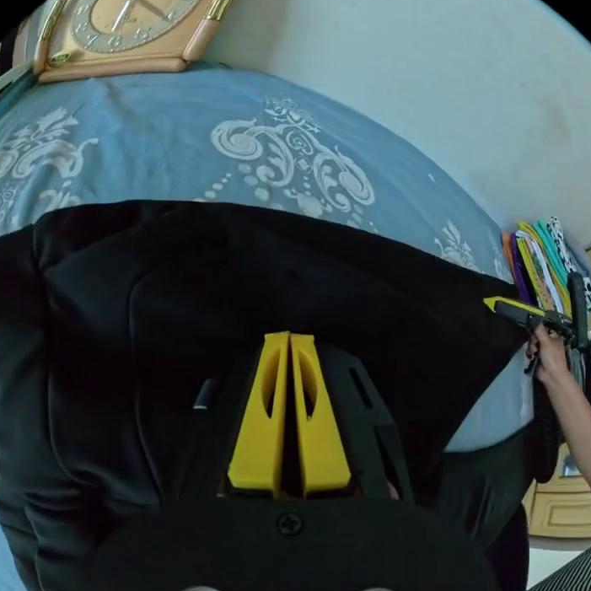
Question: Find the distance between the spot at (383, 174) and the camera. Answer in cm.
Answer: The depth at the spot at (383, 174) is 39.4 cm.

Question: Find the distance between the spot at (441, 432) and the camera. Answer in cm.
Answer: The depth at the spot at (441, 432) is 23.2 cm.

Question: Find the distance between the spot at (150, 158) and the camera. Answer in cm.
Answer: The depth at the spot at (150, 158) is 21.0 cm.

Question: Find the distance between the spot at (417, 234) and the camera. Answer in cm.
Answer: The depth at the spot at (417, 234) is 36.7 cm.

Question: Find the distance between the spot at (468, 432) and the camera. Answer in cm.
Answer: The depth at the spot at (468, 432) is 26.3 cm.

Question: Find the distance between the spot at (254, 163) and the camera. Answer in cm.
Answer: The depth at the spot at (254, 163) is 26.5 cm.

